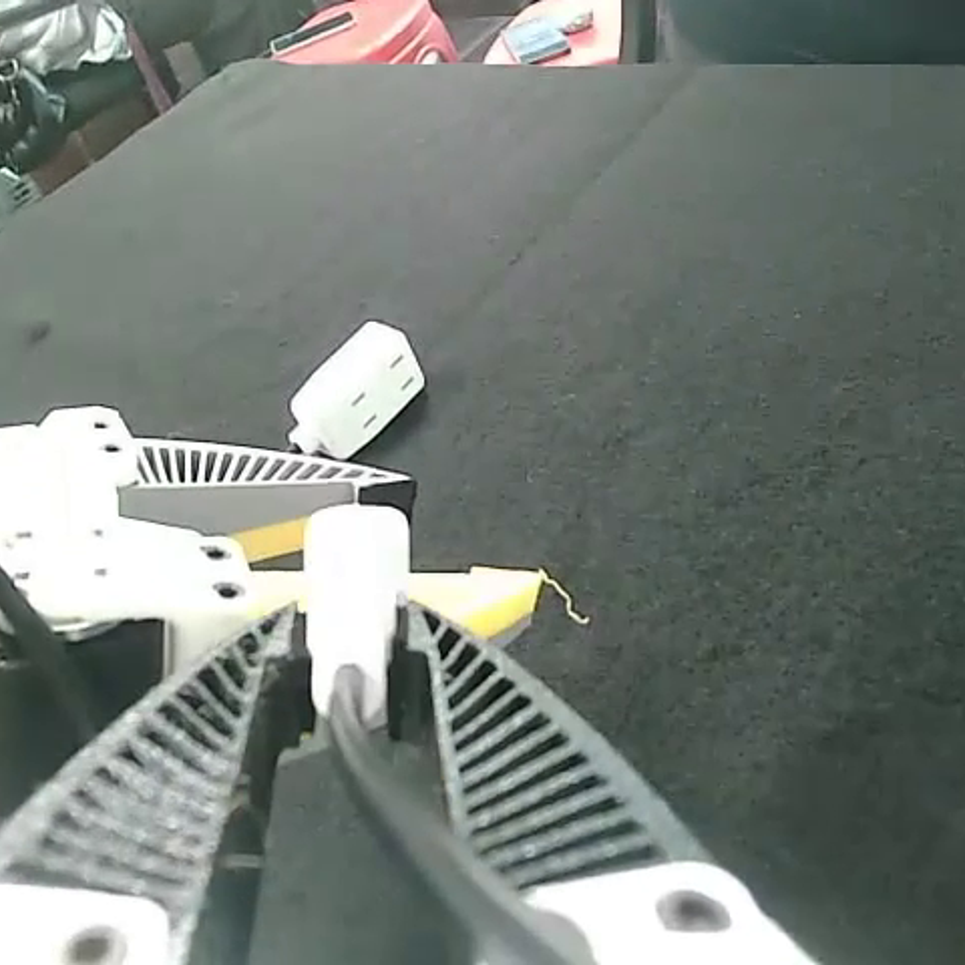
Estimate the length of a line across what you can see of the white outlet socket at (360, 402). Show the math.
True size ≈ 3.3 cm
Edges: (321, 363), (385, 427)
Apparent size = √((385 − 321)² + (427 − 363)²) = 91 px
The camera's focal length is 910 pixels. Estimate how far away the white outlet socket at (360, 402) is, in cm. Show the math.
Depth = focal length × true size / apparent size = 910 × 3.3 / 91 = 33.0 cm
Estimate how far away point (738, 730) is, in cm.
22.0
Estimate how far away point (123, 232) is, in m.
0.525
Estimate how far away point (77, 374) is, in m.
0.441
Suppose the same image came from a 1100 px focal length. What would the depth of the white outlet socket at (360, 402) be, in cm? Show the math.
Depth = focal length × true size / apparent size = 1100 × 3.3 / 91 = 39.9 cm
